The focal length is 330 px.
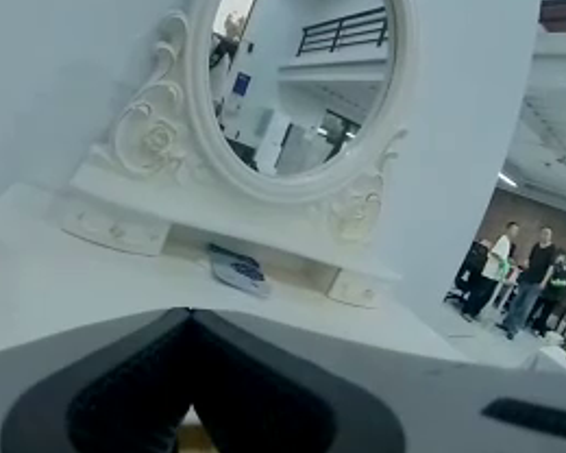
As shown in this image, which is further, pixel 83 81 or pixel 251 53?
pixel 251 53

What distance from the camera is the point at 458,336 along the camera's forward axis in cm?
424.4

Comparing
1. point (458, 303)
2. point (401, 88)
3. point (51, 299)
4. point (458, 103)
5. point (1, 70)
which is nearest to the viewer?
point (51, 299)

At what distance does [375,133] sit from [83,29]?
683 millimetres

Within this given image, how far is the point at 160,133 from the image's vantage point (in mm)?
552

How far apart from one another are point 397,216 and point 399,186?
87mm

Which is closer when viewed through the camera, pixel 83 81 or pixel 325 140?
pixel 83 81

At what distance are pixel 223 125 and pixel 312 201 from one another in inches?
10.43

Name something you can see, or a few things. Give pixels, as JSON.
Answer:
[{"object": "oval mirror", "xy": [290, 62]}]

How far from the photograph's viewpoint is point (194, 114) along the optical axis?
1.865 ft

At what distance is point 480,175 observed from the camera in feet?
3.509

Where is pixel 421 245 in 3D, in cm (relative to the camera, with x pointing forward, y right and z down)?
(103.6, 42.1, 6.4)

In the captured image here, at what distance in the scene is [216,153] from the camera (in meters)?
0.621

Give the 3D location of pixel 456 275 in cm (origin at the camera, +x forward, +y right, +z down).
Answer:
(120.7, 62.2, 18.9)

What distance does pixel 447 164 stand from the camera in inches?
38.08

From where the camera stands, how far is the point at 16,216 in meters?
0.418

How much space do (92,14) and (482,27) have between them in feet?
3.526

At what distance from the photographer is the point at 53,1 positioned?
41.0cm
